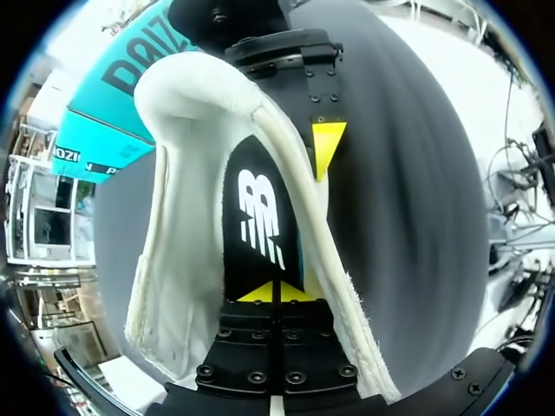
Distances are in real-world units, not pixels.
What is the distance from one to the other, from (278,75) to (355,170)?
133 millimetres

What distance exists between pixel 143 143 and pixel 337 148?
23.4 centimetres

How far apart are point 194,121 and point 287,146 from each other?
48 millimetres

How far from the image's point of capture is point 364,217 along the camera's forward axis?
0.12 metres

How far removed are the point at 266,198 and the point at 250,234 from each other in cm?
2.5

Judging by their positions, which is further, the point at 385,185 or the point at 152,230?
the point at 385,185

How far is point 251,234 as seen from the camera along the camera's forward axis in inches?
4.46

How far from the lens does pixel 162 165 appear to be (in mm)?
75

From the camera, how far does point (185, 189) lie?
0.284 ft

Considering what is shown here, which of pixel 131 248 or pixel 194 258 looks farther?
pixel 131 248

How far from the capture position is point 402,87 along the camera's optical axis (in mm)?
120

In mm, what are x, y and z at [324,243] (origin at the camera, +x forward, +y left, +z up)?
(69, -18, -12)

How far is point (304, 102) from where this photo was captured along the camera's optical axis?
147 mm

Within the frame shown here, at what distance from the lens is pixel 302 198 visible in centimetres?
6.9

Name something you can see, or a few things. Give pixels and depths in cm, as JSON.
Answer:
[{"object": "white shoe", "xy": [187, 259], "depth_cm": 9.4}, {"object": "black insole", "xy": [259, 217], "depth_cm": 11.0}]

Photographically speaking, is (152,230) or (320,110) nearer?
(152,230)

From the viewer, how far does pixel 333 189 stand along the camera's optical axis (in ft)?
0.44

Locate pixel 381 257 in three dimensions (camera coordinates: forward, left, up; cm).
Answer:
(11.8, -7.6, -3.4)
